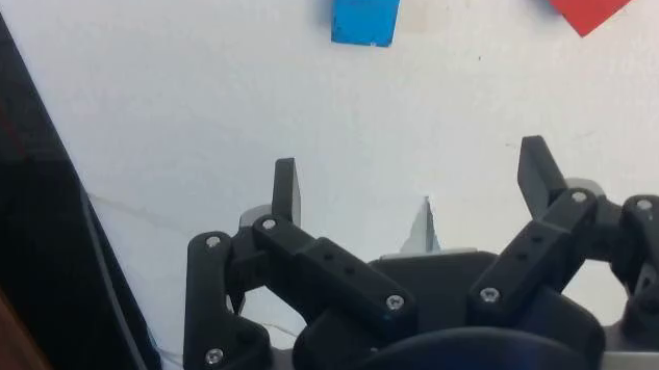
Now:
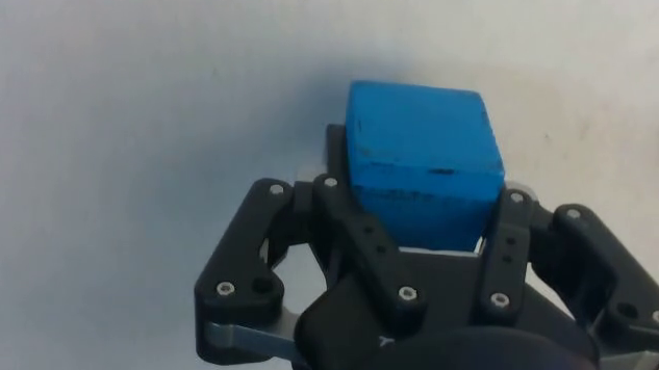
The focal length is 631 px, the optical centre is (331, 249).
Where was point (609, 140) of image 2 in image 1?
[485, 6]
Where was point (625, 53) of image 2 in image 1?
out of view
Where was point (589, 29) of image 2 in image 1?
out of view
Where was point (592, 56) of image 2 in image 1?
out of view
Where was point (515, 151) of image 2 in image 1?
[432, 18]
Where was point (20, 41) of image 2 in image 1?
out of view
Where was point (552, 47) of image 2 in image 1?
out of view
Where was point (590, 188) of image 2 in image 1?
[483, 39]
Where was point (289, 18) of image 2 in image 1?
out of view
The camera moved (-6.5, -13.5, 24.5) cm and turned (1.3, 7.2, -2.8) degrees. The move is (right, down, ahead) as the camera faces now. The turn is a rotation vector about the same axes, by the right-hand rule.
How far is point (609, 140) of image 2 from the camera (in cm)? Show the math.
In image 1: (485, 6)
Lens distortion: small
Without the rotation = (485, 6) rotated by (-1.3, -7.2, 2.8) degrees = (413, 33)
Disparity in x = 413 - 609 = -196 px
Pixels from centre = 413 - 331 = 82 px
Depth = (focal length · move right - pixels from centre · move ahead) / disparity = (631 · (-6.5) - 82 · 24.5) / (-196) = (-4101.5 - 2009) / (-196) = -6110.5 / (-196) = 31.2 cm
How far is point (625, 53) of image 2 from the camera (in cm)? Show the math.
In image 1: out of view, so can't triangulate
Depth ≈ 28.0 cm
